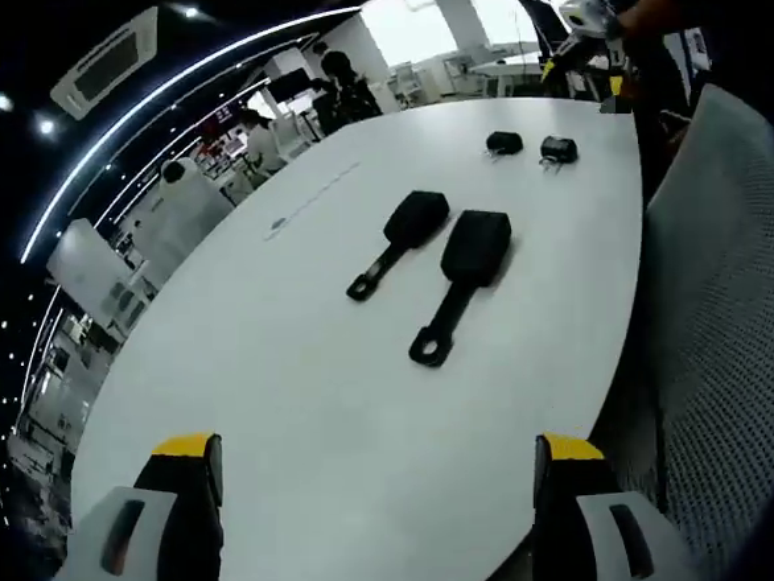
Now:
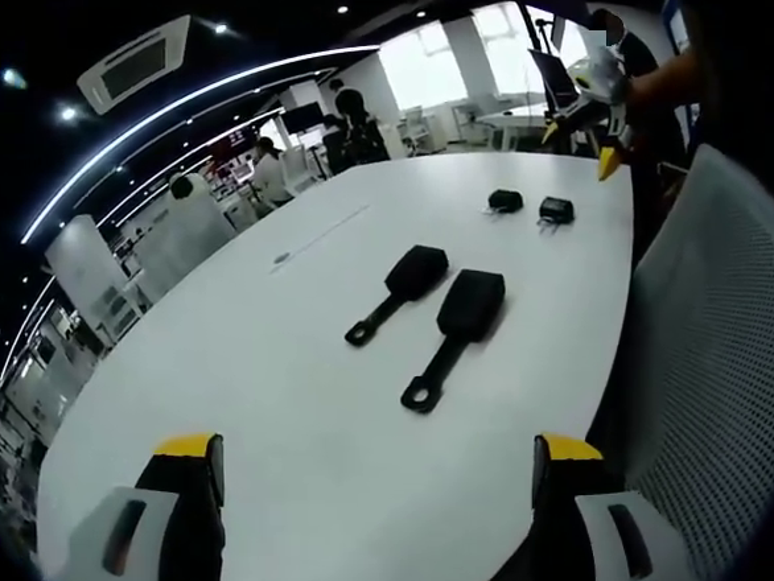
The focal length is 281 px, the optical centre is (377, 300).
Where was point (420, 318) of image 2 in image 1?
[423, 266]
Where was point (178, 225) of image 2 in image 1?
[175, 209]
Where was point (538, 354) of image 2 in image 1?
[551, 297]
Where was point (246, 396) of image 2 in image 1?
[251, 366]
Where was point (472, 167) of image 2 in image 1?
[467, 113]
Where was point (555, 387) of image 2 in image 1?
[572, 332]
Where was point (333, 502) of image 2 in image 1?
[344, 470]
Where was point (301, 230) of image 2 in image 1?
[297, 193]
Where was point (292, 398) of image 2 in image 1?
[297, 362]
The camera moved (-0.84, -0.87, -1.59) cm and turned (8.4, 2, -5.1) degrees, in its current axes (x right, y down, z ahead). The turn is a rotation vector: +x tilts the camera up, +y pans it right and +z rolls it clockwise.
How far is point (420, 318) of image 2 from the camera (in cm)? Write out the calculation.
Same point in image 1: (423, 266)
Lens distortion: small
Corrected for the turn = (423, 266) rotated by (-8.4, -2, 5.1) degrees = (414, 311)
Parallax in y = 311 - 318 = -7 px, too small to triangulate
Estimated depth ≈ 29.7 cm
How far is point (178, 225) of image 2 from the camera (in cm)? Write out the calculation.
Same point in image 1: (175, 209)
Lens distortion: too large to triangulate
Estimated depth ≈ 101.0 cm
